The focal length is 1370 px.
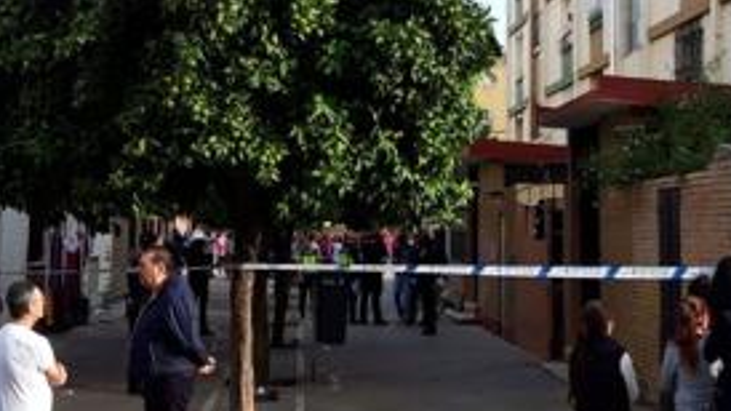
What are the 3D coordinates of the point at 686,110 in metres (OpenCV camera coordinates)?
(3.20, -0.95, 13.70)

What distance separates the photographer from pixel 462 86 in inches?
382

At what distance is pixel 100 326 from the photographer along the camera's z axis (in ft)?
74.3

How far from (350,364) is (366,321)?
22.6 ft

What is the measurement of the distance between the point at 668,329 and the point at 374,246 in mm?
12871

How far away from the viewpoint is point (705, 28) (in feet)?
73.8

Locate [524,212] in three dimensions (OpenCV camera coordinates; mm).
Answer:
(2351, 96, 20385)

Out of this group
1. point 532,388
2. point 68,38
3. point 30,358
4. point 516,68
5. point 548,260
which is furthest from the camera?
point 516,68

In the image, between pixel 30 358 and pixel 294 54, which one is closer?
pixel 30 358

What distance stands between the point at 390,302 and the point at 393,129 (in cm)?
1996

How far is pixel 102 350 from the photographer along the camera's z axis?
61.5 ft

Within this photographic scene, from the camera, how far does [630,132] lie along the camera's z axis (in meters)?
14.4

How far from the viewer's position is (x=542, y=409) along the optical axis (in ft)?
44.8

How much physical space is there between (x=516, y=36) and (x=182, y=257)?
26515 millimetres

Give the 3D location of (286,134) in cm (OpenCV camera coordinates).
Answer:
(-53, -48, 925)

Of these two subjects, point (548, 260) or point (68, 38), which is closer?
point (68, 38)

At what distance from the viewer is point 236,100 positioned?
892 cm

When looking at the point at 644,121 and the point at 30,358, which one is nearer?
the point at 30,358

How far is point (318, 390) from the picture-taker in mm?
14906

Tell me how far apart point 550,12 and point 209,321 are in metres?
16.8

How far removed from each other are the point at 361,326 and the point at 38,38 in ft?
48.1

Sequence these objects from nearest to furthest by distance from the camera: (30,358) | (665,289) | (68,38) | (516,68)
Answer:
1. (30,358)
2. (68,38)
3. (665,289)
4. (516,68)

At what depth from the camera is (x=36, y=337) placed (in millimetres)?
7724
